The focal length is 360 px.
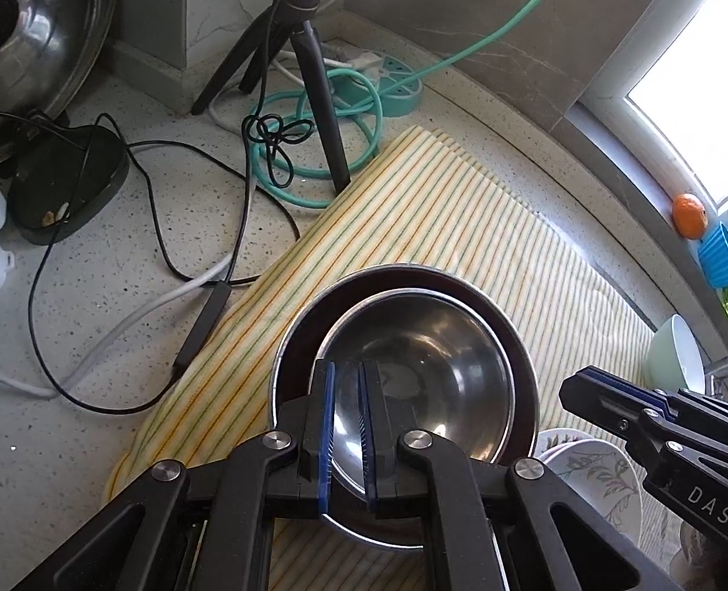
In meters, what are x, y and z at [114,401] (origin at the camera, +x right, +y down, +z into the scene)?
(-0.172, 0.077, 0.199)

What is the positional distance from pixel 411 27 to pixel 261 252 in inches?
15.59

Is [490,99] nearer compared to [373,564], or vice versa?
[373,564]

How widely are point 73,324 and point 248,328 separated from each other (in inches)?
5.72

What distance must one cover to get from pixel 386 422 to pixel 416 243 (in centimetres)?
21.1

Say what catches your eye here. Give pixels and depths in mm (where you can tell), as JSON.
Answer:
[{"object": "orange", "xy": [691, 216]}, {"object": "small steel bowl", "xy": [435, 362], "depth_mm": 187}, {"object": "black tripod", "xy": [306, 64], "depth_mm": 221}, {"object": "teal power strip", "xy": [400, 82]}, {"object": "white floral plate", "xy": [599, 479]}, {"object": "striped cloth", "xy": [447, 216], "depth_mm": 307}]

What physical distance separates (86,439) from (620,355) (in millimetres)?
493

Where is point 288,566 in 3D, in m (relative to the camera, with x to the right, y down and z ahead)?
(-0.043, 0.167, 0.171)

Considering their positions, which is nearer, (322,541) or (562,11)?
(322,541)

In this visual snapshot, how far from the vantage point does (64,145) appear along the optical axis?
22.9 cm

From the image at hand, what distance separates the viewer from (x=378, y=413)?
91mm

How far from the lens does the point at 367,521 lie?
13.4 centimetres

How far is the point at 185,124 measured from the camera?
11.98 inches

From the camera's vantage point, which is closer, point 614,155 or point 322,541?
point 322,541

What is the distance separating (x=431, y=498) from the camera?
6.5 cm

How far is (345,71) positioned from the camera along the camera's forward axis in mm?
283

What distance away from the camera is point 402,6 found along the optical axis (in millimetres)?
381

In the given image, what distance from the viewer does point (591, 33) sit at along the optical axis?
283mm
